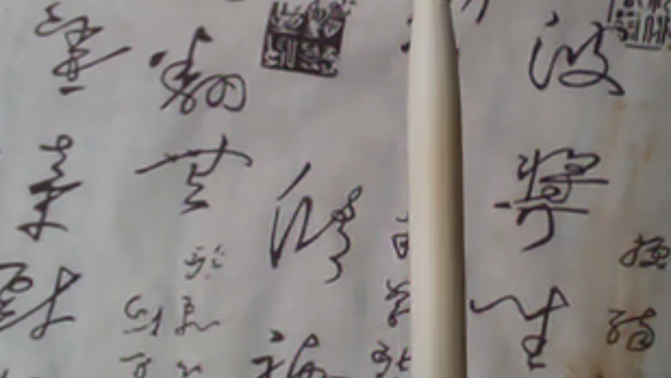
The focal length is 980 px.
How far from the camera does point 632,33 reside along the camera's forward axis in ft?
1.249

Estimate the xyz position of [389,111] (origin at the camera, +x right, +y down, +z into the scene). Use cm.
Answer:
(2.2, -3.1, 39.6)

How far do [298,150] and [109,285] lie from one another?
95 mm

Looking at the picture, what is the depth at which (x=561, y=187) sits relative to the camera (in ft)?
1.267

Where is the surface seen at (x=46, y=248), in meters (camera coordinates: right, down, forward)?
(-0.116, 0.024, 0.419)

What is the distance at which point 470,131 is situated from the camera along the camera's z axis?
39.2 centimetres

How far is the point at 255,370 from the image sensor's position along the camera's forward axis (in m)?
0.405

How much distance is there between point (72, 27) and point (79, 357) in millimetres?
134

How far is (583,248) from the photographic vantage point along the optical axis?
38.4 centimetres

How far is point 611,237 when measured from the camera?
0.382 metres

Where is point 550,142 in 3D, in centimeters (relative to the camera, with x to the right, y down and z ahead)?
(8.6, -1.9, 38.7)

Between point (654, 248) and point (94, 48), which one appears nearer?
point (654, 248)

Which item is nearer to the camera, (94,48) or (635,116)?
(635,116)

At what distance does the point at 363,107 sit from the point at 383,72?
0.053 ft

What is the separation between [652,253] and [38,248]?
24.9 cm

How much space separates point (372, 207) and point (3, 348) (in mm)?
161

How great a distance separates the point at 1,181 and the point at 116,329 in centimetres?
7.6

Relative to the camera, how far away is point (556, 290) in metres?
0.386

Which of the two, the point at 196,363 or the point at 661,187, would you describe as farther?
the point at 196,363

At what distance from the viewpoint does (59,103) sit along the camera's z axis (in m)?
0.415

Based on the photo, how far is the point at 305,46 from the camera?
399 mm
